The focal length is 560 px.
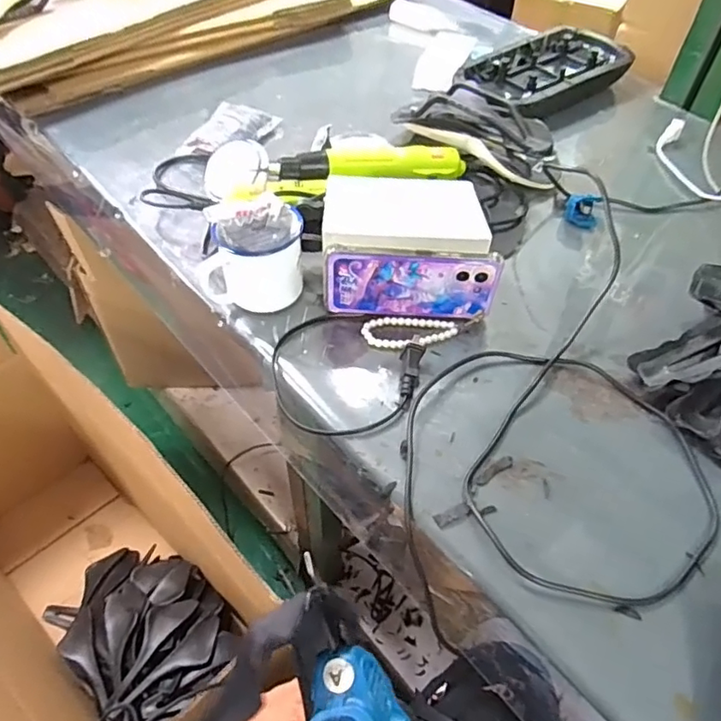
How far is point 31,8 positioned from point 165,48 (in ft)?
0.65

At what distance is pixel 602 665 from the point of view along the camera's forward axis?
377mm

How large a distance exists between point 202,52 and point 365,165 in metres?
0.45

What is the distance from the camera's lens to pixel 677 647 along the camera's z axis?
0.39 meters

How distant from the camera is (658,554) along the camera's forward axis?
0.43 m

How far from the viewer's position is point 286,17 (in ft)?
3.28

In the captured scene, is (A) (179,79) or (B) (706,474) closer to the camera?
(B) (706,474)

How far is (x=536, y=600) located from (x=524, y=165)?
0.54 m

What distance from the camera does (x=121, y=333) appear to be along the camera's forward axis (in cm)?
120.7

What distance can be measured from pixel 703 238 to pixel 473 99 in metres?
0.37

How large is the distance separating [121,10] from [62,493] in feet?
3.28

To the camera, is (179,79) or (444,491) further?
(179,79)

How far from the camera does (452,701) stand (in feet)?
1.61

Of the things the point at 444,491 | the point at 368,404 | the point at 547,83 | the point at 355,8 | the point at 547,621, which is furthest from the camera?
the point at 355,8

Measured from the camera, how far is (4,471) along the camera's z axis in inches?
48.00

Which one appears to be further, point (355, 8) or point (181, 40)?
point (355, 8)

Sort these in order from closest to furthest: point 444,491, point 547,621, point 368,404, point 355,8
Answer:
1. point 547,621
2. point 444,491
3. point 368,404
4. point 355,8

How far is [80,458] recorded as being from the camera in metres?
1.35

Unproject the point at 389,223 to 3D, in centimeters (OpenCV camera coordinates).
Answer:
(2.7, -12.6, 55.4)

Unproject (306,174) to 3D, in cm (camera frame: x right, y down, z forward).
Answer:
(-6.5, -21.3, 69.0)

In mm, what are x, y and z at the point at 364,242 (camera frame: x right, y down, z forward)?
(3, -106, 540)

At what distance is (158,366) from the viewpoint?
1.30 meters

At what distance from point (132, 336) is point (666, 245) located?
101.7cm
